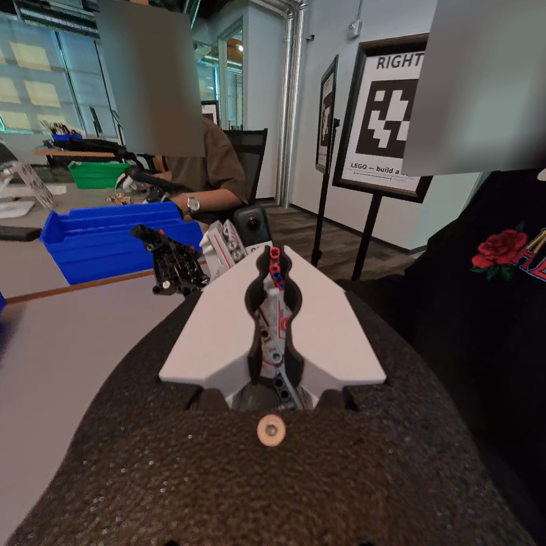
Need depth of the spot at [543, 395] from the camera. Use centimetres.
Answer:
21.2 centimetres
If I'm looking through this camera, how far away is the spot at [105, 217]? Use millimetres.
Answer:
604 millimetres
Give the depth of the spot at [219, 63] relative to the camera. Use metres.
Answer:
4.009 metres
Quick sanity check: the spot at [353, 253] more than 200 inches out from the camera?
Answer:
no
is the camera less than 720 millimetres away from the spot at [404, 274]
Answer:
yes
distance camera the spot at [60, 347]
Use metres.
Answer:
0.336 metres
